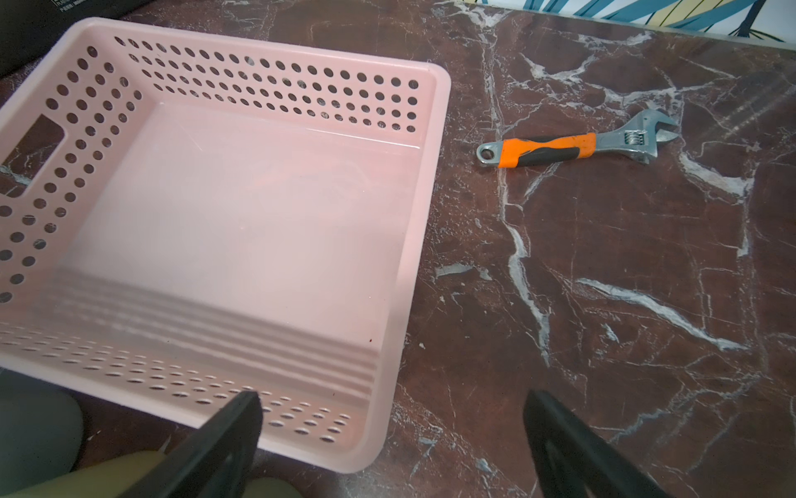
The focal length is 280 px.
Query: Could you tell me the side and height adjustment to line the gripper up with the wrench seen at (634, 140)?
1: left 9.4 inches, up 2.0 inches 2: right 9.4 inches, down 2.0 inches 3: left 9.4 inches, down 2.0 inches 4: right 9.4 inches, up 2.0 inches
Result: 4
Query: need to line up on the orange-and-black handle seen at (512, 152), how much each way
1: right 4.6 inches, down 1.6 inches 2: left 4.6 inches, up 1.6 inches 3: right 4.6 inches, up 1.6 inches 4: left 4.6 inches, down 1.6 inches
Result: 3
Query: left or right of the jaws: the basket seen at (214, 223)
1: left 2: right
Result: 1
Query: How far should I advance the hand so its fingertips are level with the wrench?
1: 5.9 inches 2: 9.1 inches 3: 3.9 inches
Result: 2
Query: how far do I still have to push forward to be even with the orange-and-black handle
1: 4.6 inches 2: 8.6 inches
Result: 2
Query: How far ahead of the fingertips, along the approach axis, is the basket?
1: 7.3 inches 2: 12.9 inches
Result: 1
